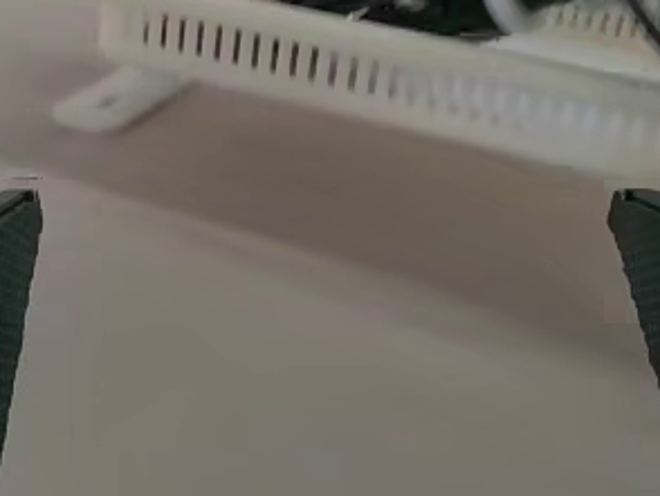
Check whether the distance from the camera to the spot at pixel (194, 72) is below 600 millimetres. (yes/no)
yes
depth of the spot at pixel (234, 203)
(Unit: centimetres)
42.6
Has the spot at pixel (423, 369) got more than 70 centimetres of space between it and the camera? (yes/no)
no
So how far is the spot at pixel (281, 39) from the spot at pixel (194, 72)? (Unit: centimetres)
5.3
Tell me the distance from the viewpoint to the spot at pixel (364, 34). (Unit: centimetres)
36.6
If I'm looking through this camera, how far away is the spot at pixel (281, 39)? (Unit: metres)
0.379
